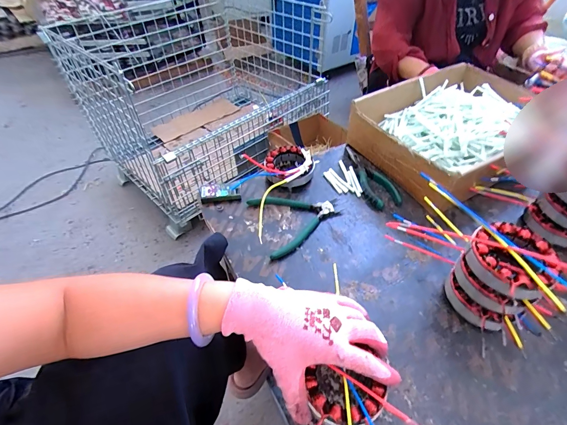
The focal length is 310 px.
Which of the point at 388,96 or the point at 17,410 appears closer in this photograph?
the point at 17,410

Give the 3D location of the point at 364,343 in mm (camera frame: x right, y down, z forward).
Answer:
(83, 133, 316)

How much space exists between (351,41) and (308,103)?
0.934 metres

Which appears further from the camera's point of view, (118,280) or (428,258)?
(428,258)

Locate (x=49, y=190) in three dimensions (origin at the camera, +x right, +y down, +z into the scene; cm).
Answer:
(-111.2, -10.6, 147.6)

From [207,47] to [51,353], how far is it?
173.2 centimetres

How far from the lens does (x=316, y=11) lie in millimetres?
1139

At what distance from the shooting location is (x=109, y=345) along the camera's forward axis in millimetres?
314

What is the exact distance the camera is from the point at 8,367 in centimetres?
28.5

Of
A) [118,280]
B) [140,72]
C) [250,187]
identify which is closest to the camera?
[118,280]

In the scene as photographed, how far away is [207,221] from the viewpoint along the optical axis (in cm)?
49.6

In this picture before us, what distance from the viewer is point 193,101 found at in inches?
65.58

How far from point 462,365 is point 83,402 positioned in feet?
1.348

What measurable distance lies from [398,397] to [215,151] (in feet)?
2.931

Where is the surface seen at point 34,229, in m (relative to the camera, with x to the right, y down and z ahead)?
(-1.017, 0.071, 1.273)

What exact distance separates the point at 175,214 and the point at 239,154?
311 mm

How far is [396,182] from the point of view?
1.799 feet

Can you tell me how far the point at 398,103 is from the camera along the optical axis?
0.619 meters

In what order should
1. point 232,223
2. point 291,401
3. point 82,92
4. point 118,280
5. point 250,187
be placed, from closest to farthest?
point 291,401 → point 118,280 → point 232,223 → point 250,187 → point 82,92

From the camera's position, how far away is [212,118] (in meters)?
1.539

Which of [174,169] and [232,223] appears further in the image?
[174,169]

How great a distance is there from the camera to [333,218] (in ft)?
1.630

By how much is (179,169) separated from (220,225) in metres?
0.569
